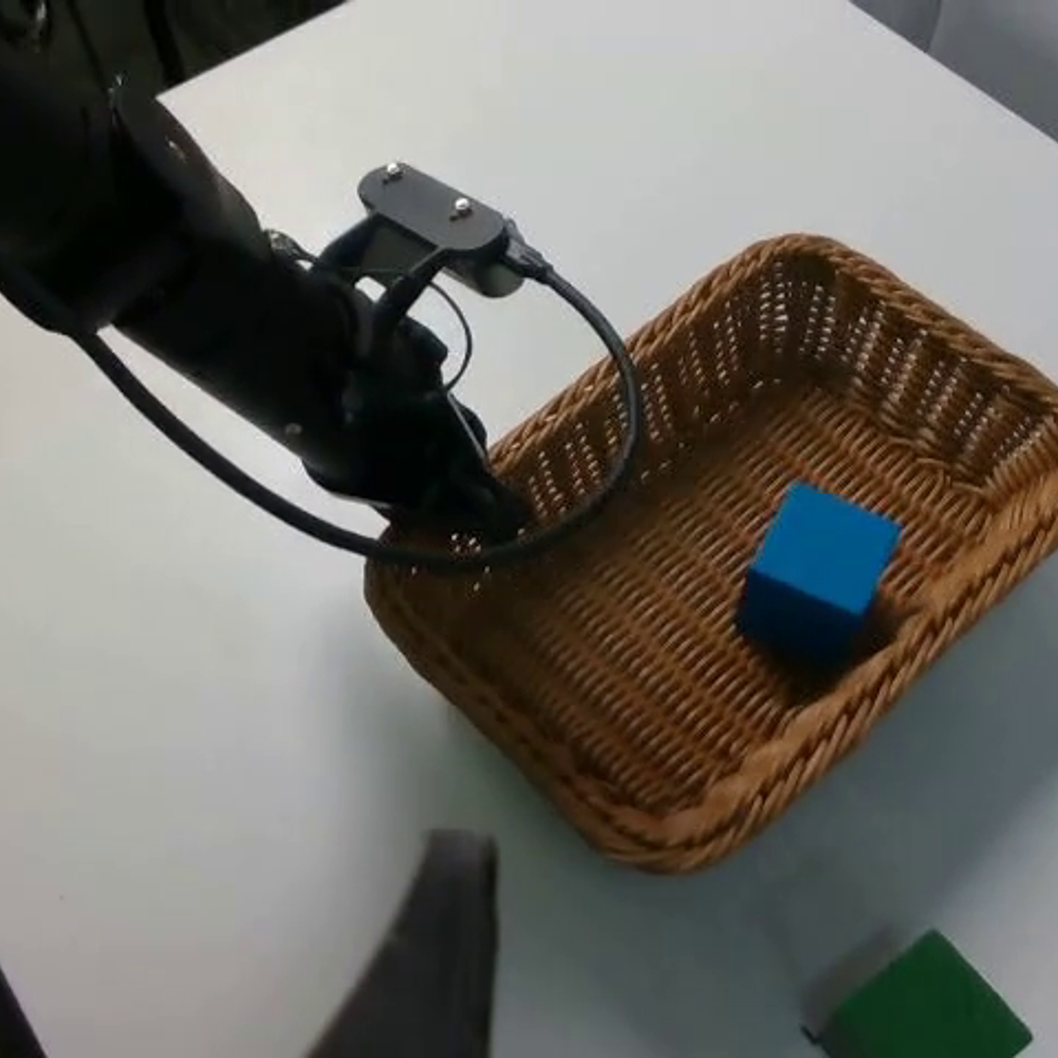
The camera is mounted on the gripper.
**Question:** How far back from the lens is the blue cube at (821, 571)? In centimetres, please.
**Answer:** It's roughly 55.9 cm from the lens.

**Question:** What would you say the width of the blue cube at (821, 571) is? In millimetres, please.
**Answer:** I'd say 51 mm.

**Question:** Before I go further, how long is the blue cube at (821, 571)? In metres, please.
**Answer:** I make the blue cube at (821, 571) about 0.074 m.

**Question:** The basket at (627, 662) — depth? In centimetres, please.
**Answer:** Its depth is about 60.5 cm.

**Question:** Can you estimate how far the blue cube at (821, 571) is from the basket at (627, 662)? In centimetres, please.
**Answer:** They're about 9.6 cm apart.

